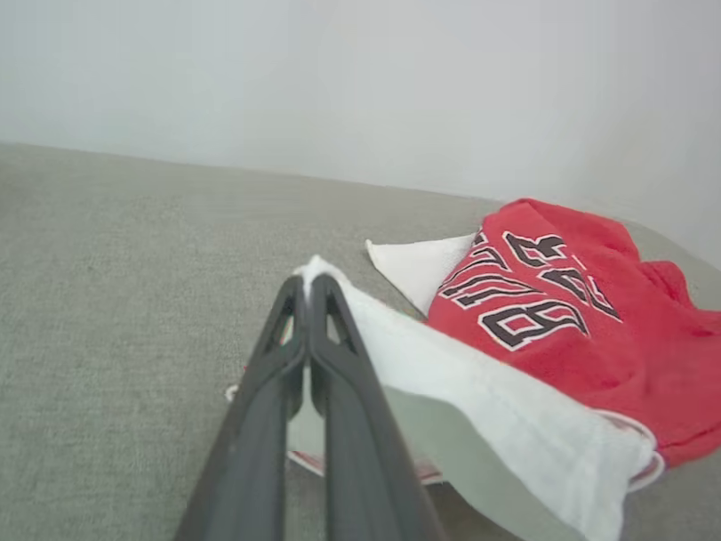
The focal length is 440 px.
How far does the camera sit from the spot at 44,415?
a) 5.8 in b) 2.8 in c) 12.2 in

a

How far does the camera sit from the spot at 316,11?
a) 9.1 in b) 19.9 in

b

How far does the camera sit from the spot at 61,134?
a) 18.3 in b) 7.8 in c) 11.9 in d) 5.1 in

a

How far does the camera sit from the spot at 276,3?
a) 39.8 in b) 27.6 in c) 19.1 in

c

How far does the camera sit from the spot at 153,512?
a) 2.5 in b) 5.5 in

b

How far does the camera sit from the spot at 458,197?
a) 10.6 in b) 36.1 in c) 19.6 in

c

